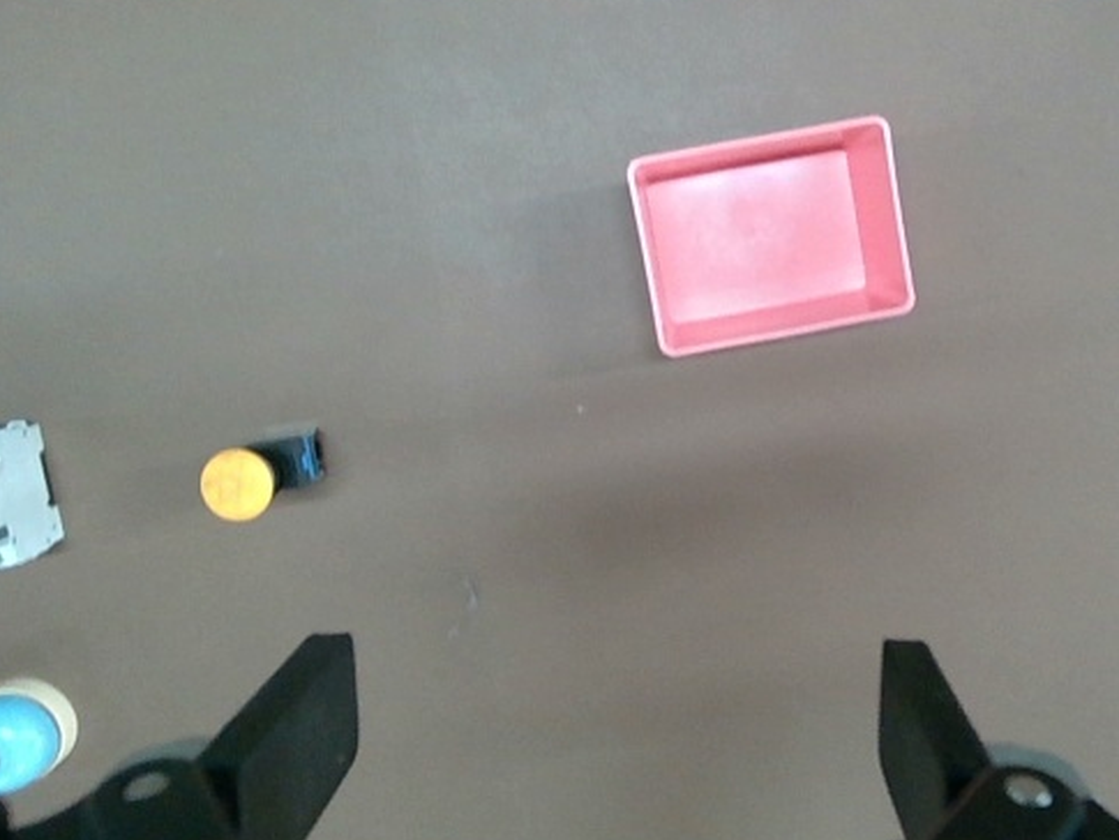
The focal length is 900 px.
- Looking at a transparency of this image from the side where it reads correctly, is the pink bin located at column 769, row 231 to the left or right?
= right
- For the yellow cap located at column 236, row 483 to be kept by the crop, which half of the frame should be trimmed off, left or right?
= right
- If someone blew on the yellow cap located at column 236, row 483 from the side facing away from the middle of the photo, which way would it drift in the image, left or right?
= right
